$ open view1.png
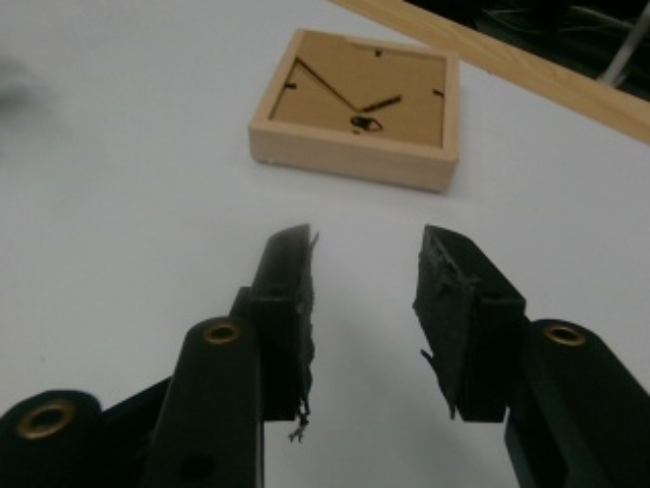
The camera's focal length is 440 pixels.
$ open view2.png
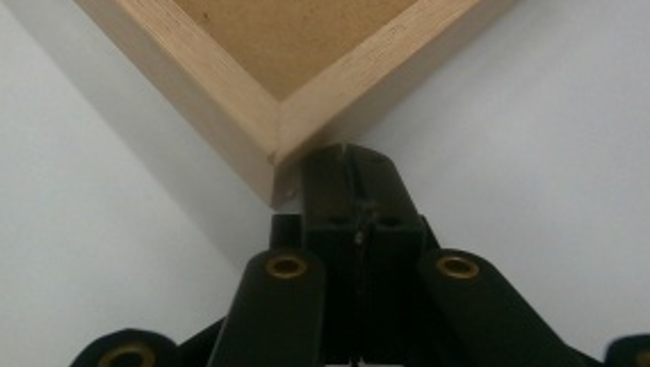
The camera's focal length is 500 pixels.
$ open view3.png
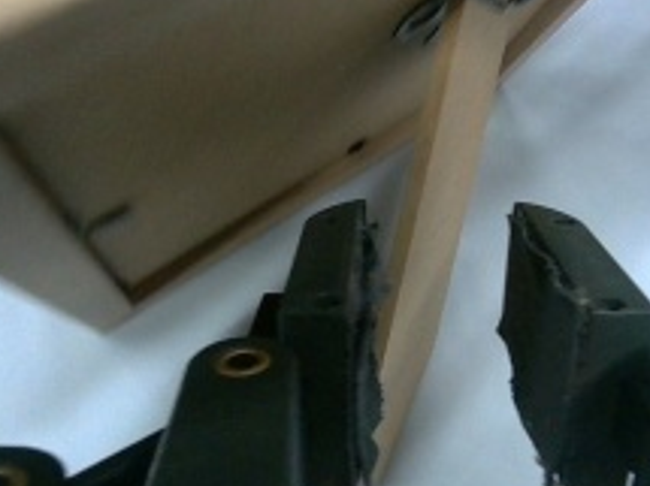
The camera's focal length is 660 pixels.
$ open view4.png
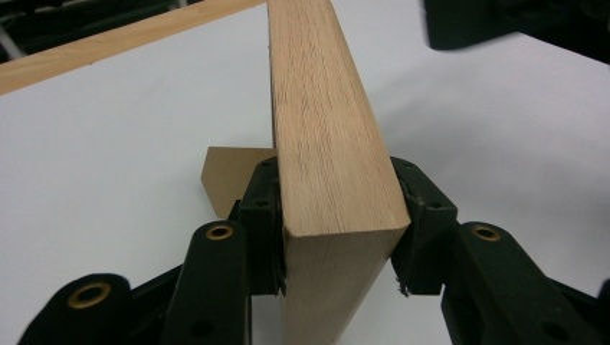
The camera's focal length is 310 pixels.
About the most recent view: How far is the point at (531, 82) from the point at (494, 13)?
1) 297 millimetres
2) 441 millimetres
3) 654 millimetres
1
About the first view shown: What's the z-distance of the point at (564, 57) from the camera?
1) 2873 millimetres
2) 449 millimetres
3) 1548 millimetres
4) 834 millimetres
3
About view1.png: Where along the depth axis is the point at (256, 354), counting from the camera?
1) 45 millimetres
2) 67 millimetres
2
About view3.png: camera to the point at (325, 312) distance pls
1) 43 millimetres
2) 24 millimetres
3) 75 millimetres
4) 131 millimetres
3
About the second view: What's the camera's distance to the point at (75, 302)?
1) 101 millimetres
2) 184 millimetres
1
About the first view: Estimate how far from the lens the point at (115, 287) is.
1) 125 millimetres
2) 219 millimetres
2
